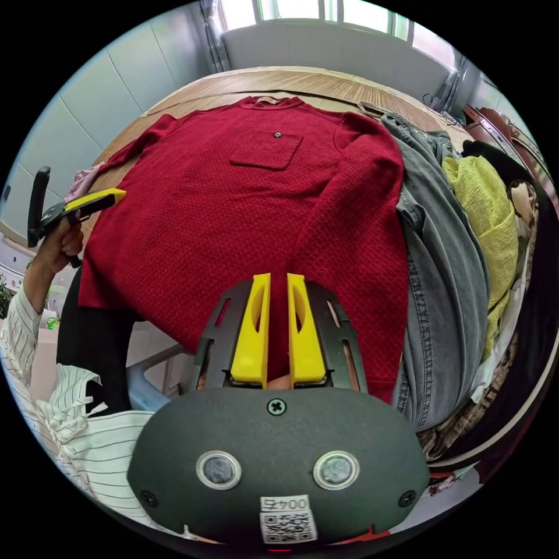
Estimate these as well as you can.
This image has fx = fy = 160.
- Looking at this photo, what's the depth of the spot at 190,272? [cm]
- 20.2 cm from the camera.
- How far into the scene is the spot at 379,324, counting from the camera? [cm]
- It's about 16.9 cm away.
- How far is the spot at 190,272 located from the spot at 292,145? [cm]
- Close to 29.7 cm.
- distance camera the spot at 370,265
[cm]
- Looks like 18.4 cm.
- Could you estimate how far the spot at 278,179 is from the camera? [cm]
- Looks like 23.0 cm.
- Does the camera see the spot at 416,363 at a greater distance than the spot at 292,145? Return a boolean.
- false
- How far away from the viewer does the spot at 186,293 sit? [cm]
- 19.7 cm or so.
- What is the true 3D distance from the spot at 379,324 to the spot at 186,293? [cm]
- That's roughly 24.7 cm.
